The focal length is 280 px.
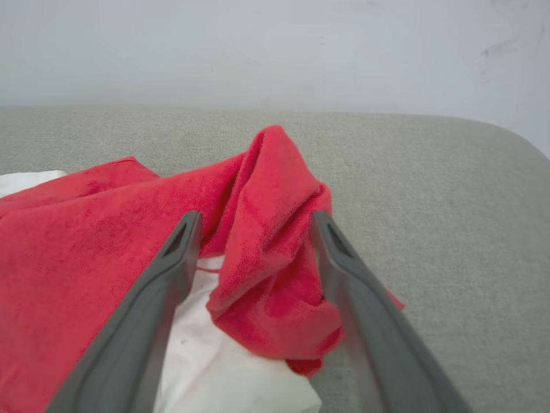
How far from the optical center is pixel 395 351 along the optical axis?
0.063 metres

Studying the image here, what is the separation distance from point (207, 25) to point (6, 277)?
1.372 feet

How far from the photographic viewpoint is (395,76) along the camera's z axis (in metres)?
0.471

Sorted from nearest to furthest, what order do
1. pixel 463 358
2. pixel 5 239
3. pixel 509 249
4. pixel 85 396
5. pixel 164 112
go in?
pixel 85 396
pixel 5 239
pixel 463 358
pixel 509 249
pixel 164 112

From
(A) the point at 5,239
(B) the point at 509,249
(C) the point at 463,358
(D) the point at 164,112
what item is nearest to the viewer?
(A) the point at 5,239

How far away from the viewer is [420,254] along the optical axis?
0.212 meters

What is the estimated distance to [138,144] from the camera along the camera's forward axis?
0.877 ft

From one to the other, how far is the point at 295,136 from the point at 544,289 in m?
0.234

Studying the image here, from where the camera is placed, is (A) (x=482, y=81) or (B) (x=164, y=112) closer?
(B) (x=164, y=112)

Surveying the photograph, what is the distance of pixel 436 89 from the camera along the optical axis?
0.488 metres

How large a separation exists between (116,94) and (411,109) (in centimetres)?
53.9

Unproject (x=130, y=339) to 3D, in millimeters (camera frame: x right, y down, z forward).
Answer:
(-33, 30, 61)

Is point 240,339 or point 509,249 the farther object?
point 509,249

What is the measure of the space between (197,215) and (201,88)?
1.468ft

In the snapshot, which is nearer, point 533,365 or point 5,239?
point 5,239

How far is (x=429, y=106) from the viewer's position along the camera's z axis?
51.3 cm

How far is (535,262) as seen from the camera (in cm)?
21.9

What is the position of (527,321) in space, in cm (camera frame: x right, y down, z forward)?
(16.6, 7.6, 18.9)

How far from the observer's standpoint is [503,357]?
0.569ft

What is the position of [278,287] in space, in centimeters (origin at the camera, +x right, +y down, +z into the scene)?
(0.1, 3.3, 11.7)

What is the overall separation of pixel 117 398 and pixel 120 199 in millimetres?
88

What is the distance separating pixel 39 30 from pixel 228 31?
0.999 ft

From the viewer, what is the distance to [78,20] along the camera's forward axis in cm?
38.8
